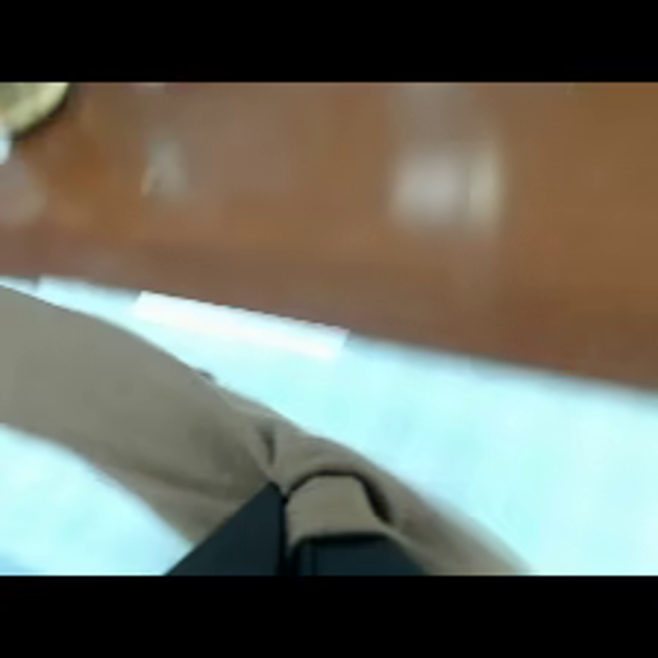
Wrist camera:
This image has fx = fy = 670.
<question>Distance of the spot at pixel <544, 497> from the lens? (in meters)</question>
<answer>0.629 m</answer>
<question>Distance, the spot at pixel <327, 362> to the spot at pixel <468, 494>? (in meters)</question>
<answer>0.217 m</answer>
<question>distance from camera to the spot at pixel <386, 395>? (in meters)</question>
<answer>0.727 m</answer>
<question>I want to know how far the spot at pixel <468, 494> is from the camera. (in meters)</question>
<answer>0.651 m</answer>
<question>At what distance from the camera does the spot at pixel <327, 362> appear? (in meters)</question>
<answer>0.770 m</answer>
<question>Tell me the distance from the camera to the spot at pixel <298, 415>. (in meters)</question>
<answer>0.745 m</answer>
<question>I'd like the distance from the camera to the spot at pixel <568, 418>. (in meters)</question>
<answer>0.660 m</answer>
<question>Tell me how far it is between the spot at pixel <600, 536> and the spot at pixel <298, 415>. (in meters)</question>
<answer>0.318 m</answer>
